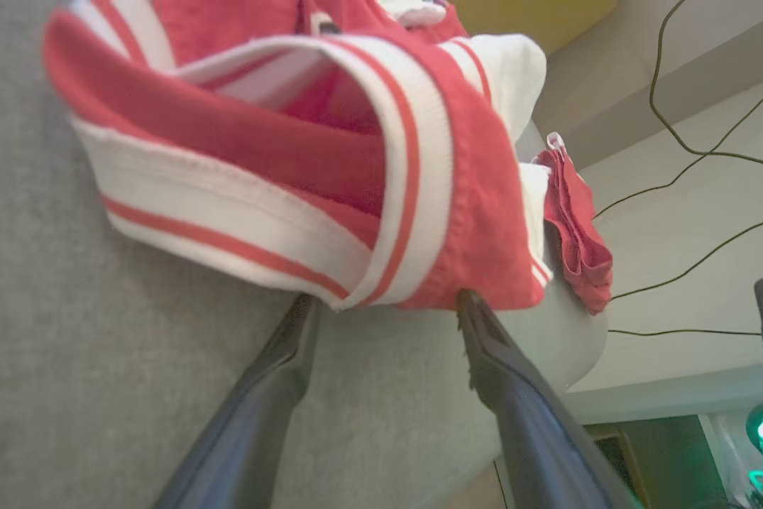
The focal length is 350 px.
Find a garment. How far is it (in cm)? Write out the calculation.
Pixel: (302, 158)
Opposite edges: (88, 154), (513, 154)
Apparent span = 513 - 88 = 425 px
Real span ≈ 9.8 cm
Distance from the camera = focal length · real span / apparent span = 350 · 9.8 / 425 = 8.1 cm
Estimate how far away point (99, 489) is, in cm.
7.3
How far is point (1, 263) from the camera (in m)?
0.068
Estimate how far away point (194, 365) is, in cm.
9.2
